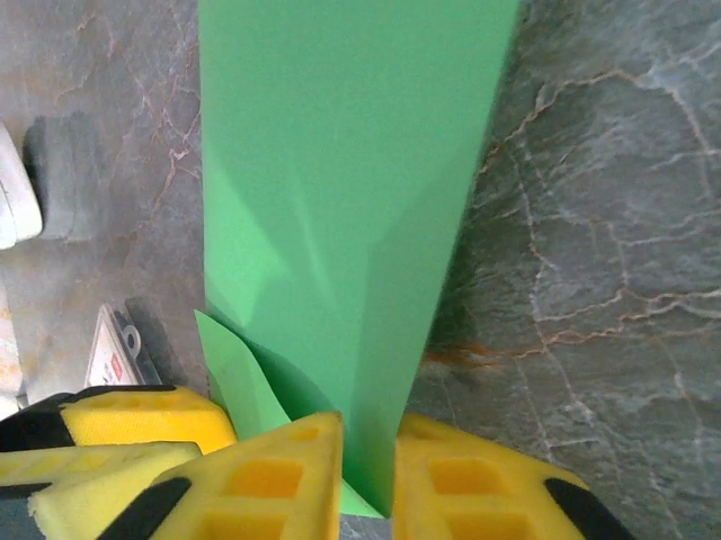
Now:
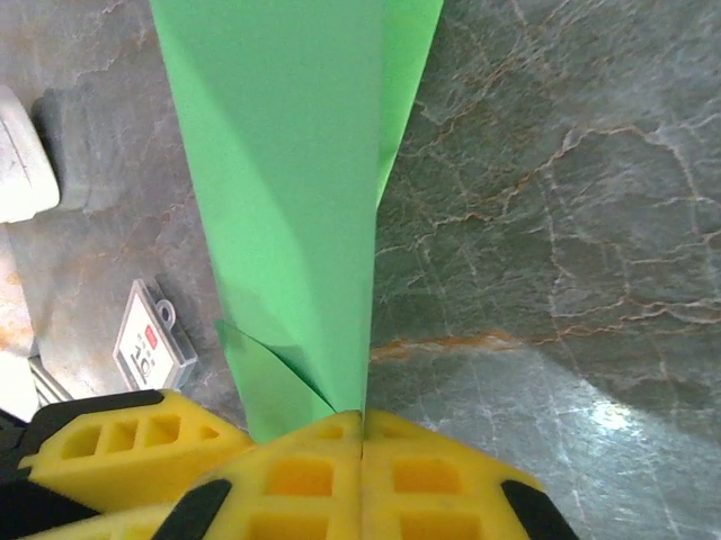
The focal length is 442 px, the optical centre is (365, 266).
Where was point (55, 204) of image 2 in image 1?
[38, 232]
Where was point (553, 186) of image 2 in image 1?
[527, 156]
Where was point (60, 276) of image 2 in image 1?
[43, 307]
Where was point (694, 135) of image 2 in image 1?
[698, 70]
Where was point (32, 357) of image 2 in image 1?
[19, 395]
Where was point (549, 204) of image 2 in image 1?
[523, 179]
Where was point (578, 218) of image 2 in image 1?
[559, 193]
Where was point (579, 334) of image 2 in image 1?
[569, 342]
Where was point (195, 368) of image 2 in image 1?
hidden
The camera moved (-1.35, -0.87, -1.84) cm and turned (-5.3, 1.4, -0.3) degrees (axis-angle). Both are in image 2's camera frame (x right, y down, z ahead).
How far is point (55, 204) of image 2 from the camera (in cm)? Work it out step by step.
Match in image 1: (38, 232)
Lens distortion: small
Corrected for the turn = (38, 232) rotated by (5.3, -1.4, 0.3) degrees = (17, 188)
Shift in x = 17 − 55 = -38 px
Pixels from centre = 17 − 365 = -348 px
Depth = (focal length × move right − pixels from centre × move ahead) ÷ shift = (442 × (-1.35) − (-348) × (-1.84)) ÷ (-38) = (-596.7 − 640.32) ÷ (-38) = -1237.02 ÷ (-38) = 32.6 cm
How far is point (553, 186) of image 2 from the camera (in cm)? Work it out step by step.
Match in image 1: (527, 156)
Lens distortion: small
Corrected for the turn = (527, 156) rotated by (5.3, -1.4, 0.3) degrees = (520, 113)
Shift in y = 113 − 186 = -73 px
Pixels from centre = 113 − 266 = -153 px
Depth = (focal length × move down − pixels from centre × move ahead) ÷ shift = (442 × (-0.87) − (-153) × (-1.84)) ÷ (-73) = (-384.54 − 281.52) ÷ (-73) = -666.06 ÷ (-73) = 9.1 cm
